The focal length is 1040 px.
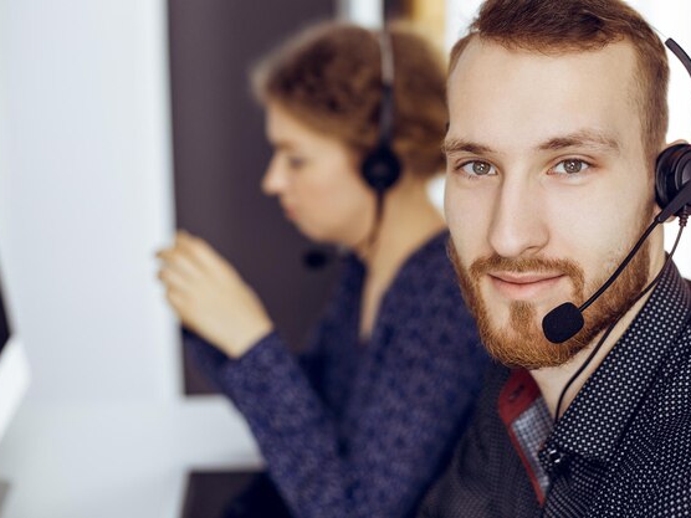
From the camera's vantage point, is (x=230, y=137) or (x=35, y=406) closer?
(x=35, y=406)

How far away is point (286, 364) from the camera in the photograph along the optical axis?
1318mm

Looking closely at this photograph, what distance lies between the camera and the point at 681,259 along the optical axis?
4.14 feet

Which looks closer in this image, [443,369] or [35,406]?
[443,369]

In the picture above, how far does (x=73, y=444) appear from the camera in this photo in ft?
4.50

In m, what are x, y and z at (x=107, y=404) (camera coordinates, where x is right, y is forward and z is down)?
(-0.35, 1.53, 0.21)

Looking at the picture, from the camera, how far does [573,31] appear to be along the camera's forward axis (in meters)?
0.78

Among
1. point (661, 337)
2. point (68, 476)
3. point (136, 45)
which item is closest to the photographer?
point (661, 337)

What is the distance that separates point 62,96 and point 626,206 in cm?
148

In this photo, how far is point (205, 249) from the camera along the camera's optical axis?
140cm

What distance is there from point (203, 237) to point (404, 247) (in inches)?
35.0

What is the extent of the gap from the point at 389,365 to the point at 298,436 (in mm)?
142

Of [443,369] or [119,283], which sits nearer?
[443,369]

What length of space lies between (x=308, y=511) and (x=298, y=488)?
0.03 metres

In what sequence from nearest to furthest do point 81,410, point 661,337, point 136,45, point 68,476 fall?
1. point 661,337
2. point 68,476
3. point 81,410
4. point 136,45

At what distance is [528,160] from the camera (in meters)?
0.80

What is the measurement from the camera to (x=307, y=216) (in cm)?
155

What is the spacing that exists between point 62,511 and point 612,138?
71 centimetres

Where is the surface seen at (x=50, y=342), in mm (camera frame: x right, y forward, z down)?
(-592, 2099, 167)

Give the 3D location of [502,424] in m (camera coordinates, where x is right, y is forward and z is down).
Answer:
(0.15, 0.97, 0.15)

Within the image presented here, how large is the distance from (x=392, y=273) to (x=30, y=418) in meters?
0.55

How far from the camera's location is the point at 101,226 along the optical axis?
2085 mm

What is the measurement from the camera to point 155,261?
210cm
